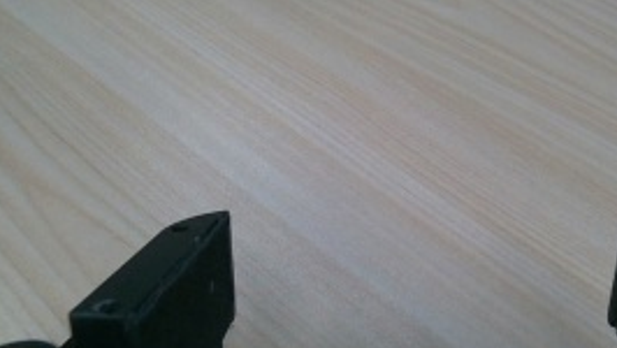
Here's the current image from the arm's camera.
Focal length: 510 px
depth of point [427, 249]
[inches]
6

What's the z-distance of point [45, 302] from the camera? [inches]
5

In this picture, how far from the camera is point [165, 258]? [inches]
3

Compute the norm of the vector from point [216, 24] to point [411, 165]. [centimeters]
9

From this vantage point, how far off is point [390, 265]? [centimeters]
14

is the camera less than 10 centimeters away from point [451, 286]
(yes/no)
no

